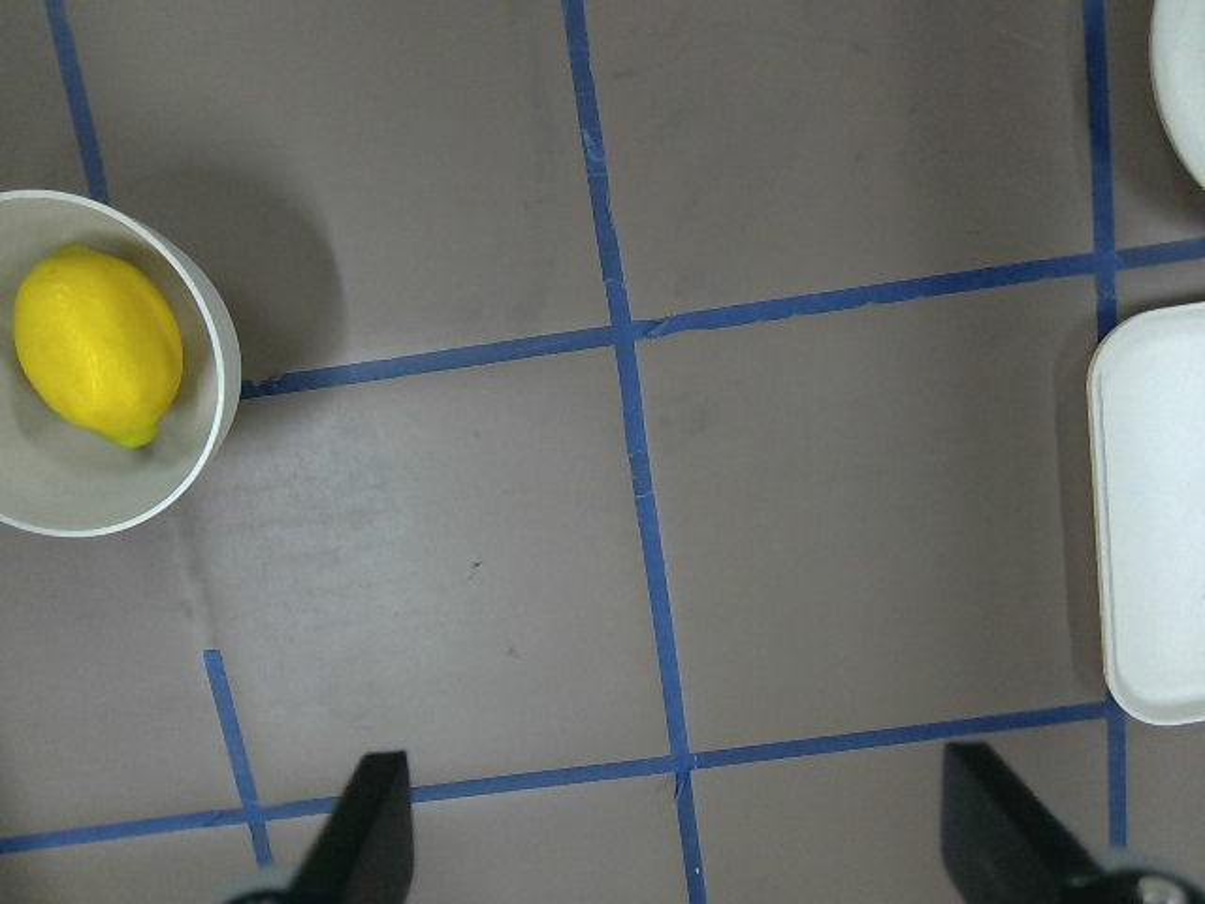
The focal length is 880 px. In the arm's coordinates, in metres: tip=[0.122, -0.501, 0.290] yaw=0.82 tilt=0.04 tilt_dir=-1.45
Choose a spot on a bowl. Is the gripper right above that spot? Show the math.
Bowl: pixel (72, 484)
Spot straight below the gripper: (645, 482)
Gap right in the image ≈ -0.276 m
Gap up in the image ≈ 0.011 m
Image right, in the arm's axes = (cos(yaw), sin(yaw)) = (cos(0.82), sin(0.82)) = (0.682, 0.731)
Image up, in the arm's axes = (-sin(yaw), cos(yaw)) = (-0.731, 0.682)
Move = gap right × image right + gap up × image up = -0.276 × (0.682, 0.731) + 0.011 × (-0.731, 0.682) = (-0.196, -0.194) m
New position = tip + move = (0.122, -0.501) + (-0.196, -0.194) = (-0.074, -0.695) m
Length of the move = √((-0.196)² + (-0.194)²) = 0.276 m
Lined up (within 0.02 m)? 0.276 ≥ 0.02, so no
